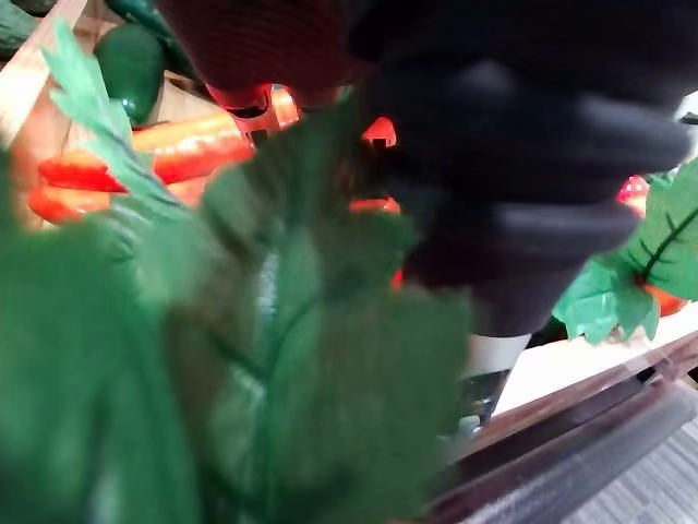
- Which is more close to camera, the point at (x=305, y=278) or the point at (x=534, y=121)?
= point at (x=534, y=121)
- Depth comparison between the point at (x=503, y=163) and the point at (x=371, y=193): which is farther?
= point at (x=371, y=193)
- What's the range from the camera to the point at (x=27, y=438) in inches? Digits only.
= 2.5
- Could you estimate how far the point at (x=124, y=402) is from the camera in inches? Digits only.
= 3.1
